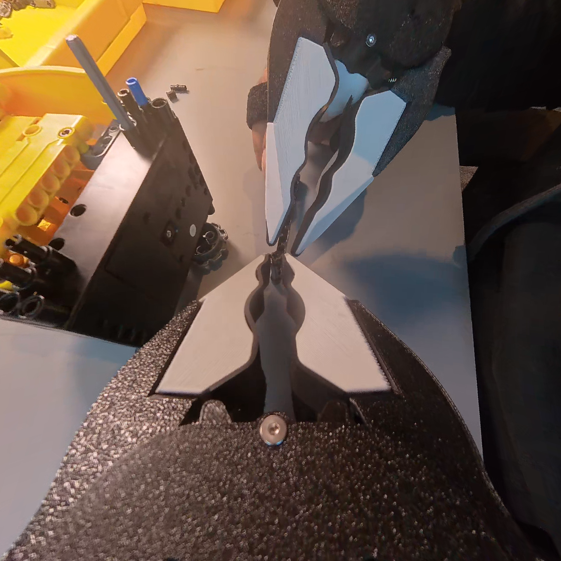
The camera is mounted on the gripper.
Q1. Find the distance between the point at (525, 482) and the camera. In centimetres, please. Tell me briefly.
A1. 13.0 centimeters.

Q2. Give me the range from the camera to the point at (299, 206). In centimetres, please. Tell me briefly.
A2. That's 20.6 centimeters.

Q3. Distance of the point at (311, 114) from the lens? In centimetres, please. Tell me briefly.
A3. 12.4 centimeters.

Q4. Does the point at (483, 318) lie farther from the camera than the point at (388, 491)?
A4. Yep

Q5. Seen from the camera, which is farther off, the point at (375, 382) or the point at (494, 231)? Tell me briefly.
A5. The point at (494, 231) is the more distant one.

Q6. Can you measure the point at (311, 114) to the point at (483, 318)? In centimetres, please. Tell me briefly.
A6. About 17.9 centimeters, straight-line.

